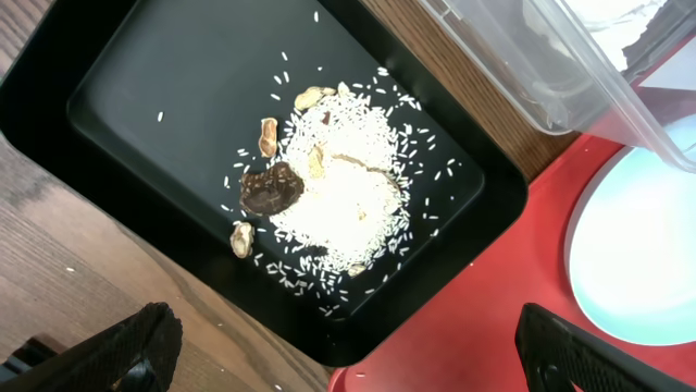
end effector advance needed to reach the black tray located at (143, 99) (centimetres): 16.0
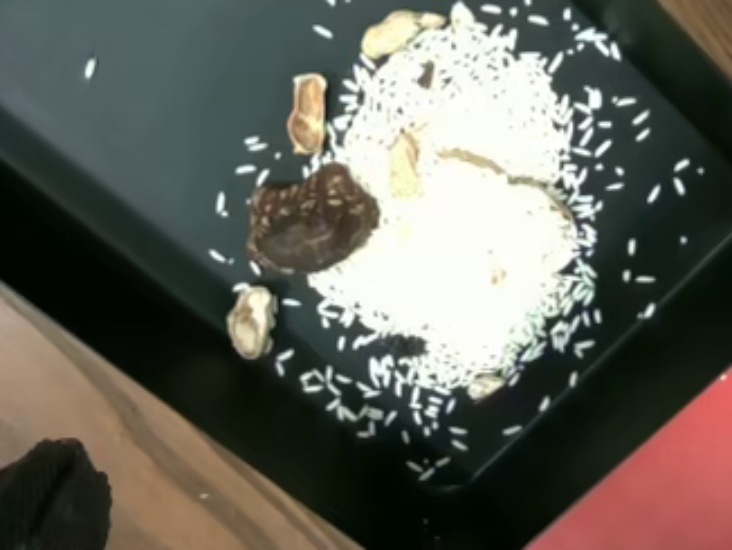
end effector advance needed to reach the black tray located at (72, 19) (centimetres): 16.4
